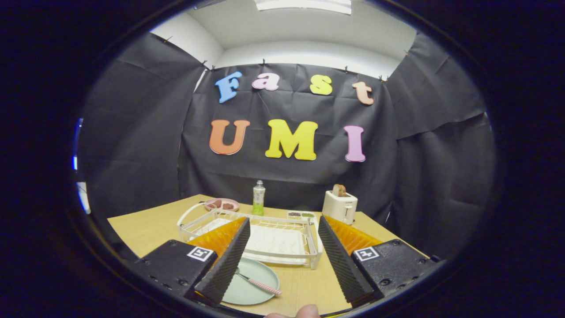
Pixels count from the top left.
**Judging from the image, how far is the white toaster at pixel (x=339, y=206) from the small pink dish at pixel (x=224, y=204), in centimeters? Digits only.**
63.9

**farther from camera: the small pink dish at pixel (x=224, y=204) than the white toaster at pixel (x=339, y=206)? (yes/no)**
yes

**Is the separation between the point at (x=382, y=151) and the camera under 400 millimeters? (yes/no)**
no

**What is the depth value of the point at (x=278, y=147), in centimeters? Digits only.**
95.0

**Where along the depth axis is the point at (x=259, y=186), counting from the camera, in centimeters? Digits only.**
70.4

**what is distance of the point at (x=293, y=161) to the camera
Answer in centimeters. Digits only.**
93.7

